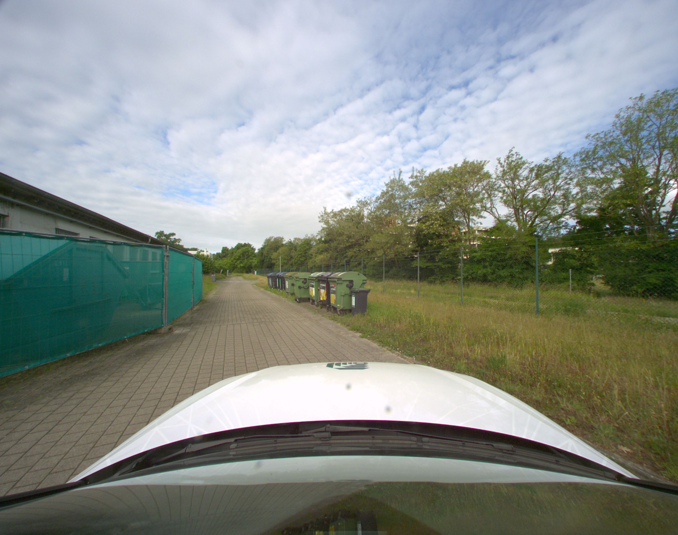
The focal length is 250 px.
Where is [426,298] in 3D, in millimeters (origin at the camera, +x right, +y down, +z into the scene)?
(3989, 1541, 12219)

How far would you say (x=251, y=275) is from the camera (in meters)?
65.5

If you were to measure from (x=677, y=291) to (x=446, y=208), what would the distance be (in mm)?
15345

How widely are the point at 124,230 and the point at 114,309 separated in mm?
14022

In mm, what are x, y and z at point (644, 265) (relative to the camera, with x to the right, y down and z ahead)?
(16918, -20, 14255)

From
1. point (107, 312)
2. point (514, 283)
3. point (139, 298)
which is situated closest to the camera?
point (107, 312)

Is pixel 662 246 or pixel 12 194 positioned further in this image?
pixel 662 246

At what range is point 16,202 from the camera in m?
7.76

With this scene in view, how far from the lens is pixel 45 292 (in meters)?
3.58

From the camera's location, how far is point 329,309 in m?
9.52

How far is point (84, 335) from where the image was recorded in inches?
161

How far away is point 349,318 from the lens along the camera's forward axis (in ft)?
23.3

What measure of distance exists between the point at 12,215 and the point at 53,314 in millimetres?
7542

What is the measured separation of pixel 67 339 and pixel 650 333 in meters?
10.4

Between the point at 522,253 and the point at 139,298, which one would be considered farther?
the point at 522,253

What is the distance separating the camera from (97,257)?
4.32 m

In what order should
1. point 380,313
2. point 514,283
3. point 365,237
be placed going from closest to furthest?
1. point 380,313
2. point 514,283
3. point 365,237

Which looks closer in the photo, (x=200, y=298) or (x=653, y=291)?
(x=200, y=298)

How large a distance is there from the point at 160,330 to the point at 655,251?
23196 mm

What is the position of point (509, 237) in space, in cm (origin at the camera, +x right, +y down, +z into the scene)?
(1276, -216, 1950)

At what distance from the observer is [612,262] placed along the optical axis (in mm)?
15495

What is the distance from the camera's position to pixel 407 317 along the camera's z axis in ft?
20.7

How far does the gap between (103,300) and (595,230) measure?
26.6m
